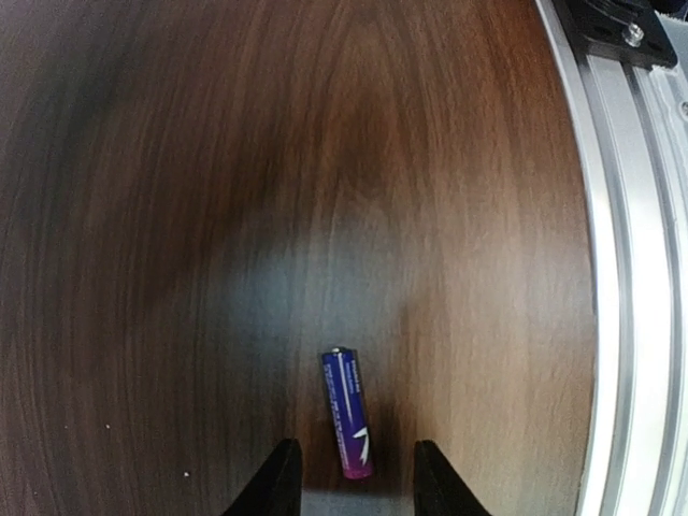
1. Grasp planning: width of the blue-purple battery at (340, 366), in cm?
roughly 1.1 centimetres
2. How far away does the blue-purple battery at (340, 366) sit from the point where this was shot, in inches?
Close to 4.4 inches.
